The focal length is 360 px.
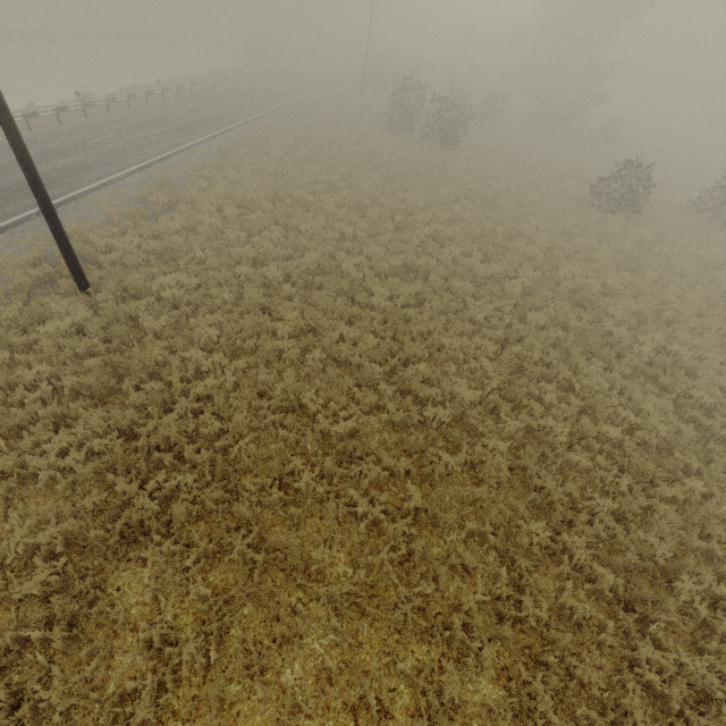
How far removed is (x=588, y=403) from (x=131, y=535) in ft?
32.9

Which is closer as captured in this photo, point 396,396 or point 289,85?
point 396,396

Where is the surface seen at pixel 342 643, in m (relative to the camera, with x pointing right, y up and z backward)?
(-0.31, -4.09, -5.29)

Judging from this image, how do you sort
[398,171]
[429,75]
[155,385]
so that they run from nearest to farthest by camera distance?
[155,385] → [398,171] → [429,75]

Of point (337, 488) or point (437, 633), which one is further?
point (337, 488)

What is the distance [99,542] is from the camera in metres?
5.54

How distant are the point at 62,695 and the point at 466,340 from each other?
989 cm

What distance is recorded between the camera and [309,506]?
6699mm

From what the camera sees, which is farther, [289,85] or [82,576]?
[289,85]

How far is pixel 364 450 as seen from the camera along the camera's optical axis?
7.30 metres

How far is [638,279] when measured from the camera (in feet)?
44.7

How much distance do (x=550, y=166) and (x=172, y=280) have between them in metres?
26.5

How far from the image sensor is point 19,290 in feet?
32.6

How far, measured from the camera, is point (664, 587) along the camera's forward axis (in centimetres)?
627

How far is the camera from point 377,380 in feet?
28.5

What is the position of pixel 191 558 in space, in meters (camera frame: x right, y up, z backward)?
(-2.67, -3.04, -5.65)

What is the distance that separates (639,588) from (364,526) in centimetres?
453

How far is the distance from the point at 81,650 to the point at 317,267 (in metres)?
10.3

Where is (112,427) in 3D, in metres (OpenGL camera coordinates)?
(-4.84, -1.24, -7.03)

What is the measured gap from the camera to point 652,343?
10.9 metres

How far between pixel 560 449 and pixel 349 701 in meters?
6.05

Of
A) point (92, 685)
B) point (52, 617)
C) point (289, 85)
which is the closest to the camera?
point (92, 685)
